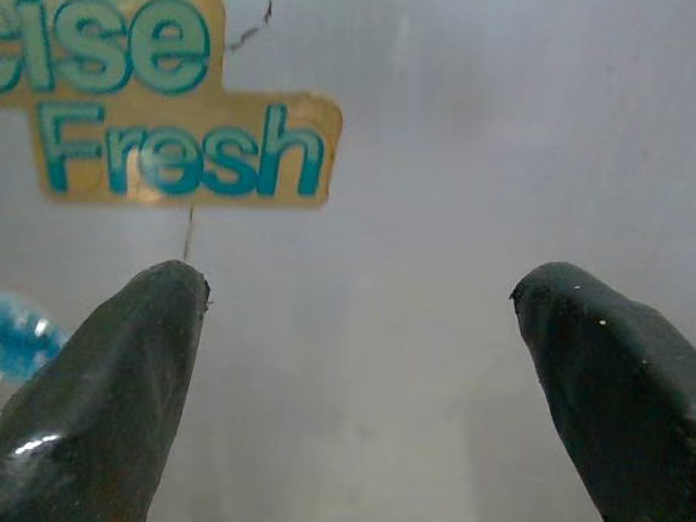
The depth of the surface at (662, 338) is 3 in.
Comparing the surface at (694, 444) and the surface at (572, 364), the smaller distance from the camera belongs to the surface at (694, 444).
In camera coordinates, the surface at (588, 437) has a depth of 3 in.
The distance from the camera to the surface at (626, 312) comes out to 3 in.
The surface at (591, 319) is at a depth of 3 in.
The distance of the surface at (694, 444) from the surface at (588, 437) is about 1 in.
